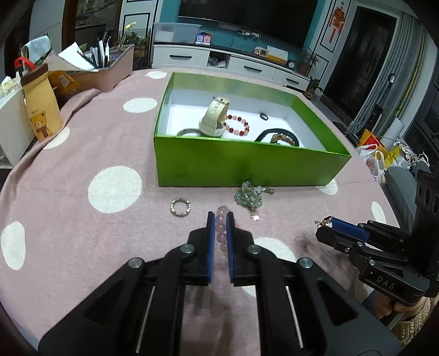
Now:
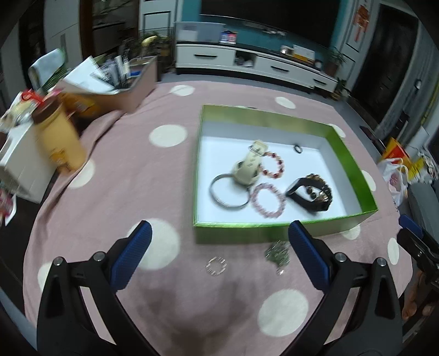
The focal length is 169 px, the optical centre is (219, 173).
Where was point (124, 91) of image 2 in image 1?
[104, 69]
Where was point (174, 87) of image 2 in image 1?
[149, 72]
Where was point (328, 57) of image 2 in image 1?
[301, 57]
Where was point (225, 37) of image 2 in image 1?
[200, 38]
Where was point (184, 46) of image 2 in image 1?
[160, 47]
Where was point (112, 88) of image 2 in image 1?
[93, 67]
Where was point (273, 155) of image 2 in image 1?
[239, 118]
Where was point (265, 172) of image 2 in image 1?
[231, 129]
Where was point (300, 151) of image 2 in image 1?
[266, 118]
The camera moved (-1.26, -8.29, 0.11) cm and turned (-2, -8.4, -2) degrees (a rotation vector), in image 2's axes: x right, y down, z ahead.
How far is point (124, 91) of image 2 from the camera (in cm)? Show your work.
Same point in image 1: (104, 69)
Lens distortion: too large to triangulate
Estimated depth ≈ 29.7 cm
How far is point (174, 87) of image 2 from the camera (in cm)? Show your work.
Same point in image 1: (149, 72)
Lens distortion: too large to triangulate
Estimated depth ≈ 44.3 cm
